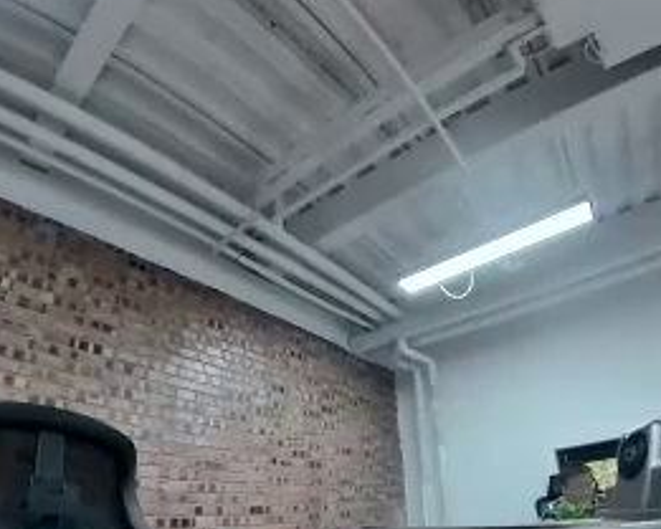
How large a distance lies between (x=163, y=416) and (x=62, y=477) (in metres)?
1.53

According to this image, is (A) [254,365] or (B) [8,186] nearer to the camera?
(B) [8,186]

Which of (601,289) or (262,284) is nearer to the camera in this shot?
(262,284)

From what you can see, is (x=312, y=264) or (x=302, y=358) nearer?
(x=312, y=264)

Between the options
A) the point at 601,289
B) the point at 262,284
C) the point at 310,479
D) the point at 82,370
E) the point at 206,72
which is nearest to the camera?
the point at 82,370

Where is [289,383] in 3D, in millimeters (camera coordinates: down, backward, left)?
(833, -2586, 274)

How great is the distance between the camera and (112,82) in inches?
69.20

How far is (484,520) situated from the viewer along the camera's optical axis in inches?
103.64

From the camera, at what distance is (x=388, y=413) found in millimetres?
3564

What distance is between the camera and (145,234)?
2097 mm

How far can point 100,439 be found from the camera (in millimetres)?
423

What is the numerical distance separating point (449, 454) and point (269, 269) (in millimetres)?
2230

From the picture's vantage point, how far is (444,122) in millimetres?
2291

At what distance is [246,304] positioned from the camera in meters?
2.57

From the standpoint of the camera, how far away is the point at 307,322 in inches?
119.18

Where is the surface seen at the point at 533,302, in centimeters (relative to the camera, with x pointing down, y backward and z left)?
(24.3, -293.9, -159.9)

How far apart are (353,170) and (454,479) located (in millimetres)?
2612

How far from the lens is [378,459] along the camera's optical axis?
3105mm

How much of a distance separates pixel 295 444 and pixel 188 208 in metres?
1.65

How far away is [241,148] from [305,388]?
1695 millimetres

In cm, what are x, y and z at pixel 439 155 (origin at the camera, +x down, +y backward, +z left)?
(-64.0, -228.6, -63.3)

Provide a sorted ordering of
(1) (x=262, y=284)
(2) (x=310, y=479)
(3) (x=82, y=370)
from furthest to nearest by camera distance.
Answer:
(1) (x=262, y=284), (2) (x=310, y=479), (3) (x=82, y=370)

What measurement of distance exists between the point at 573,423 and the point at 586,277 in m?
1.15
